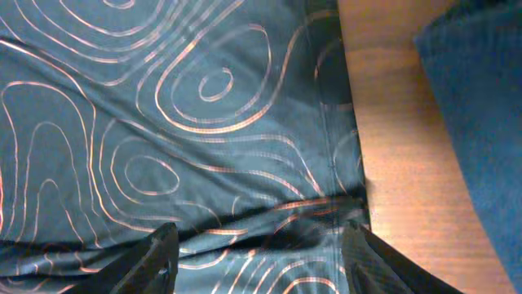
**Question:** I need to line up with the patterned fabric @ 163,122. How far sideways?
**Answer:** 0.067 meters to the left.

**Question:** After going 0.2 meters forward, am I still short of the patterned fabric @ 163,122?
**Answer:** Nope.

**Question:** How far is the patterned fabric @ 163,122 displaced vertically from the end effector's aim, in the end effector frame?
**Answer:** 0.009 meters up.

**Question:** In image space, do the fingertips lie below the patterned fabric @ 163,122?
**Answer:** Yep.

